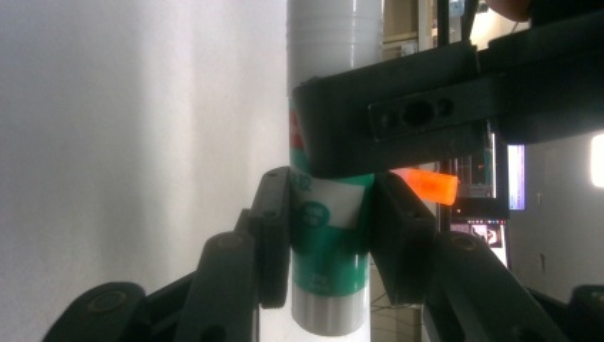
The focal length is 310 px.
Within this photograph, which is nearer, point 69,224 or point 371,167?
point 371,167

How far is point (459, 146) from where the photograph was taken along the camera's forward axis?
0.209ft

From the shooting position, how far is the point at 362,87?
66 mm

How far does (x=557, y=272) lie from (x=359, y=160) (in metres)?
3.509

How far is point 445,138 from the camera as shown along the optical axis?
0.064 meters

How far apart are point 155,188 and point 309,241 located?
7.4 centimetres

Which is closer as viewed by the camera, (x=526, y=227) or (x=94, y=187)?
(x=94, y=187)

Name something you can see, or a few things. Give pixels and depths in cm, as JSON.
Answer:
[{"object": "glue stick", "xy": [328, 257], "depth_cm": 7.5}]

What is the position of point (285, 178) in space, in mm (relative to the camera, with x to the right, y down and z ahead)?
(-5, 2, 88)

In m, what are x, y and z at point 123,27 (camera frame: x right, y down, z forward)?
(-0.063, -0.050, 0.108)

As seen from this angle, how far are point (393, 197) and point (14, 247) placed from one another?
0.097 m

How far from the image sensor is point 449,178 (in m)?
0.254

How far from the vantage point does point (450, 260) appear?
0.061 m

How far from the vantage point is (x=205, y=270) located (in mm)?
58

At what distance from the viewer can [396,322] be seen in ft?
5.205

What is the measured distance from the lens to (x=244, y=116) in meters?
0.177

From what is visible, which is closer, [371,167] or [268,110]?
[371,167]

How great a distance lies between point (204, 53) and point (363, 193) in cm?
11.2
